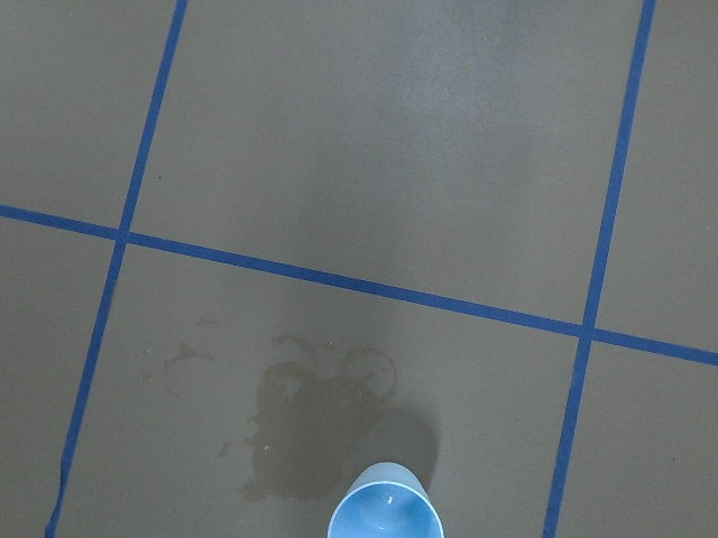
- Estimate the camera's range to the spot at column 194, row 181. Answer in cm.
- 44.8cm
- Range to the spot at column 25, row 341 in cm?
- 44.9cm
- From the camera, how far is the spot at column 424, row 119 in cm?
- 43.7cm
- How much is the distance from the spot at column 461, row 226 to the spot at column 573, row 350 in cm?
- 13.4cm
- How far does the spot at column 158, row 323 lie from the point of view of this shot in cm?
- 44.2cm
